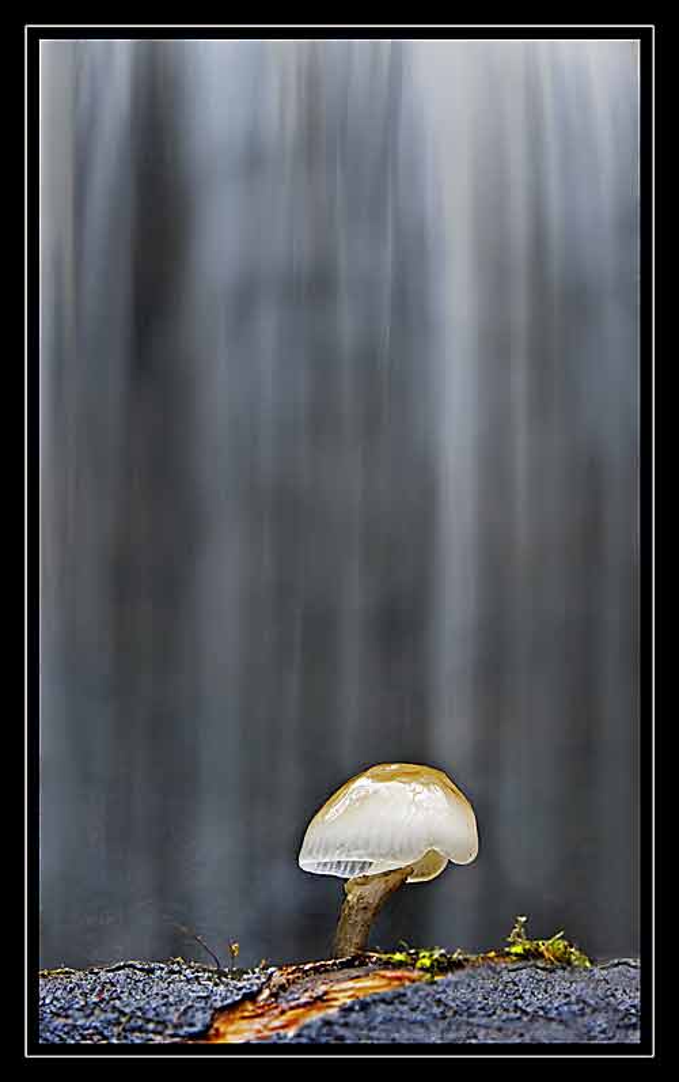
Query: What would a ruler say the mushroom stem is, lengthwise in inches? Number only.
Result: 1
Query: Depth of the mushroom stem from the viewer in inches? Number only.
Result: 14
